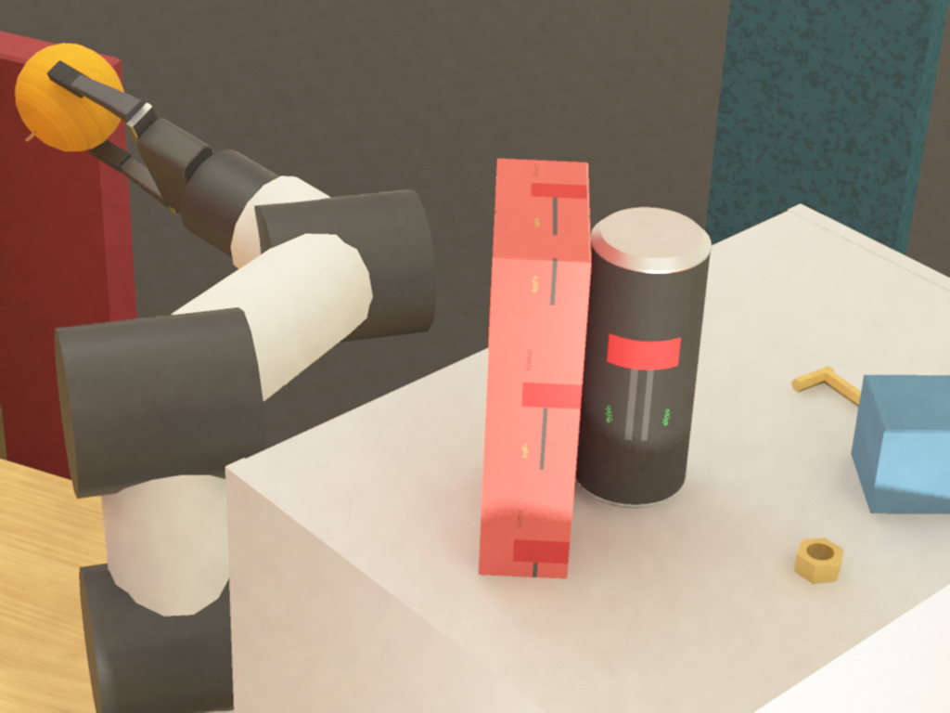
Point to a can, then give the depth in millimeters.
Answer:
[641, 356], 922 millimeters

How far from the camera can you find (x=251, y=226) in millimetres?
1462

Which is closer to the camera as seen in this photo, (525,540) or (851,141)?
(525,540)

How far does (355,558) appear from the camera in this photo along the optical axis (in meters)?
0.933

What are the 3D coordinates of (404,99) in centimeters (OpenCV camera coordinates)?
(-12.7, -46.0, 375.9)

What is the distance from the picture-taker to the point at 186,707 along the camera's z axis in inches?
50.42

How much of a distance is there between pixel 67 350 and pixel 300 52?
2763 millimetres

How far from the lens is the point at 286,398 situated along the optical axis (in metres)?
2.946

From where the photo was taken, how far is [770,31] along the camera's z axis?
8.644ft

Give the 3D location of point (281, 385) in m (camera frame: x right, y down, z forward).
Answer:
(-0.124, 0.019, 1.340)

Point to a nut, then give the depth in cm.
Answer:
[818,560], 92.8 cm

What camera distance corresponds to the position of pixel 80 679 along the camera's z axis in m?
1.505

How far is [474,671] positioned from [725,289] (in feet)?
1.109

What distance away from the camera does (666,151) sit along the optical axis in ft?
11.892

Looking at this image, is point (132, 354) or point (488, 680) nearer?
point (488, 680)

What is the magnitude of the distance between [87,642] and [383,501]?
41.6 cm

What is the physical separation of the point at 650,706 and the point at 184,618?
0.473 m

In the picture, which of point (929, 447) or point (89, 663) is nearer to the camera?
point (929, 447)

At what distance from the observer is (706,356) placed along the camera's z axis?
1084 millimetres
